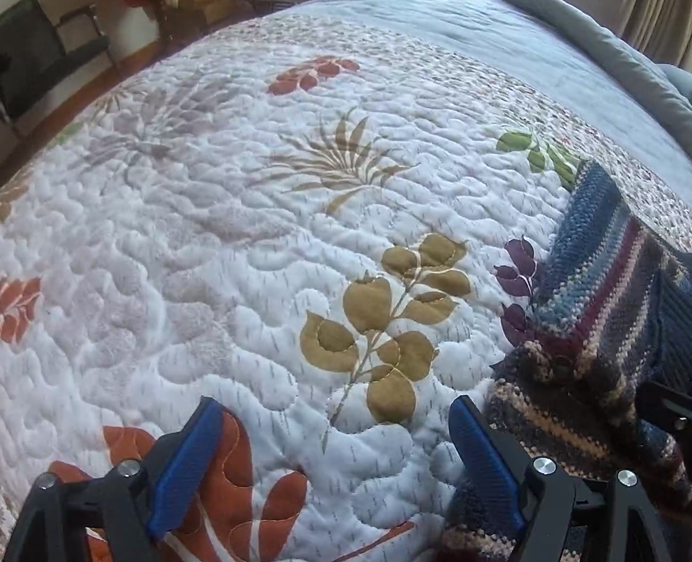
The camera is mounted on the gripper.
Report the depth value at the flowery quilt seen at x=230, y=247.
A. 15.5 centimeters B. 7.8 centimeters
A
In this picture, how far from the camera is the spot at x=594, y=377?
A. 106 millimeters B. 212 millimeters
A
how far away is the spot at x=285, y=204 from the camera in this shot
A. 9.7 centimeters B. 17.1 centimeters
B
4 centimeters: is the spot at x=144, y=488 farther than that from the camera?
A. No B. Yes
B
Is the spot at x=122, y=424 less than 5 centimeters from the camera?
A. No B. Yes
A
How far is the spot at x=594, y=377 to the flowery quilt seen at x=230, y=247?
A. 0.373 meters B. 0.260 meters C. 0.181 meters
C
